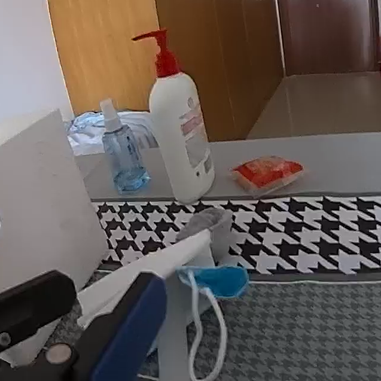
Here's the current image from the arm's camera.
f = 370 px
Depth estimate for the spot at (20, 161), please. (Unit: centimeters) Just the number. 28.2
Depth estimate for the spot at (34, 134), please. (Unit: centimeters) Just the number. 29.6
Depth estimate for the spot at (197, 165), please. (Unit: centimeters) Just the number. 42.3
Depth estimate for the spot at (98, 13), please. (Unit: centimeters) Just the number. 144.7
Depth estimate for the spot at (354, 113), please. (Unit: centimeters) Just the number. 244.8
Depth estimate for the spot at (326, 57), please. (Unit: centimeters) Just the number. 341.8
